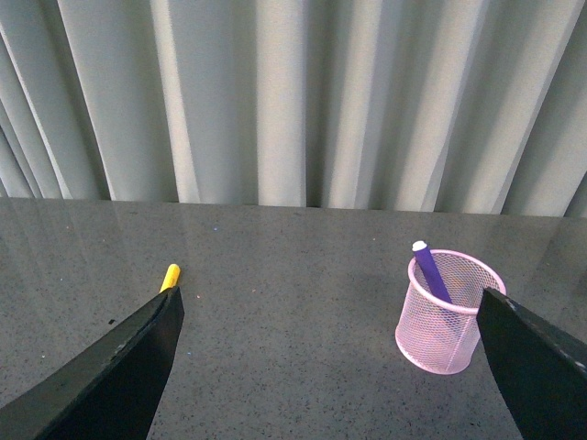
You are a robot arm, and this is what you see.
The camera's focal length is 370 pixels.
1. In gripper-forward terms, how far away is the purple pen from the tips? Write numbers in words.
Twenty-two centimetres.
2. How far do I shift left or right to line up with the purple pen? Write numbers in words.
Right twelve centimetres.
